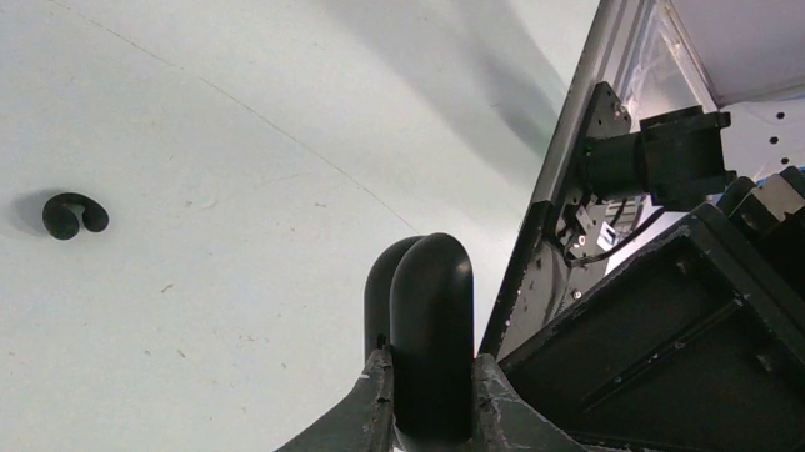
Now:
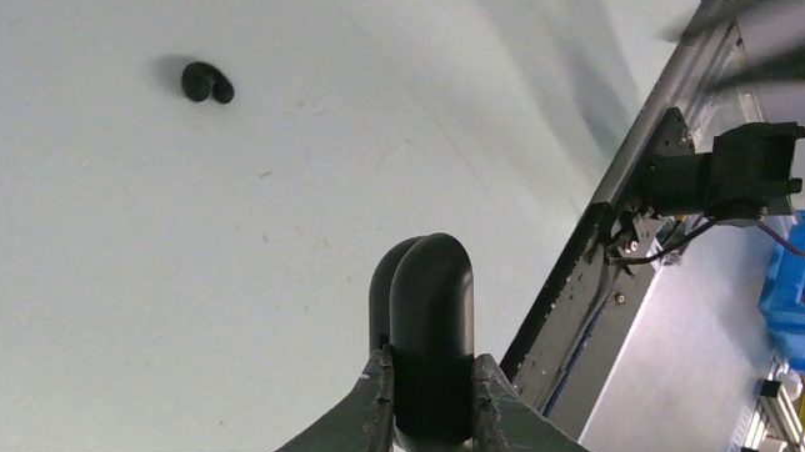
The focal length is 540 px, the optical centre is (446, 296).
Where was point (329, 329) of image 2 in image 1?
[273, 422]
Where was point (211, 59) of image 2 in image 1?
[74, 186]
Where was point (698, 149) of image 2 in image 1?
[633, 122]
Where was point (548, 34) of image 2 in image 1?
[450, 45]
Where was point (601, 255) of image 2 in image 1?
[550, 256]
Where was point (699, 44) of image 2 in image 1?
[620, 0]
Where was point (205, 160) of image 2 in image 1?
[94, 295]
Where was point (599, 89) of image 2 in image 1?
[517, 87]
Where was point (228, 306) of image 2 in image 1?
[157, 435]
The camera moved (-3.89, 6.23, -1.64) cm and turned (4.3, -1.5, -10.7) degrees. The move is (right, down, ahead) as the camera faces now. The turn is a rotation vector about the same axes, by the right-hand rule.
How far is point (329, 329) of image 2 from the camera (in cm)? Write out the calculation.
Match in image 1: (273, 422)
Lens distortion: small
Corrected for the turn = (273, 422) rotated by (-4.3, 1.5, 10.7) degrees = (261, 430)
Shift in y = 430 - 329 = 101 px
Pixels from centre = 430 - 296 = 134 px
Depth = (focal length * move down - pixels from centre * move ahead) / shift = (540 * 6.23 - 134 * (-1.64)) / 101 = (3364.2 - (-219.76)) / 101 = 3583.96 / 101 = 35.5 cm
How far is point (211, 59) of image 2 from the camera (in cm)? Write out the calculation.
Match in image 1: (74, 186)
Lens distortion: small
Corrected for the turn = (74, 186) rotated by (-4.3, 1.5, 10.7) degrees = (122, 166)
Shift in y = 166 - 59 = 107 px
Pixels from centre = 166 - 296 = -130 px
Depth = (focal length * move down - pixels from centre * move ahead) / shift = (540 * 6.23 - (-130) * (-1.64)) / 107 = (3364.2 - 213.2) / 107 = 3151 / 107 = 29.4 cm
